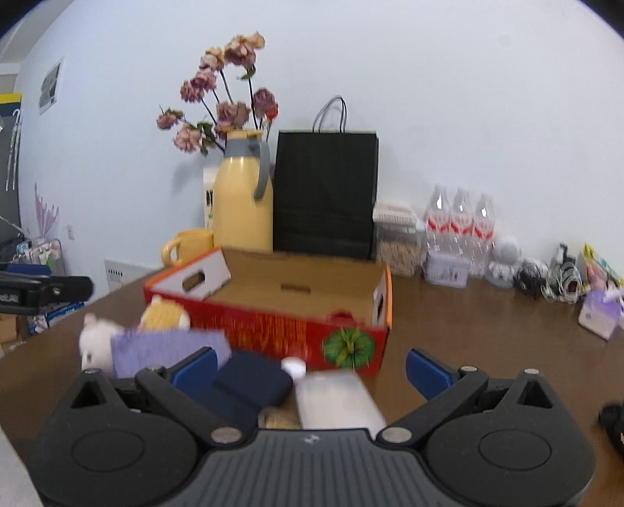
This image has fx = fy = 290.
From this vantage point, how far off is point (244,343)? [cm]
33.8
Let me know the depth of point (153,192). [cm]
94.5
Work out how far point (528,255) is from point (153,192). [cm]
127.3
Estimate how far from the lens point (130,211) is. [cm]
101.4
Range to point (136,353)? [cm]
22.8
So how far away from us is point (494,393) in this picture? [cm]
7.4
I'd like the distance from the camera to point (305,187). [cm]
67.8
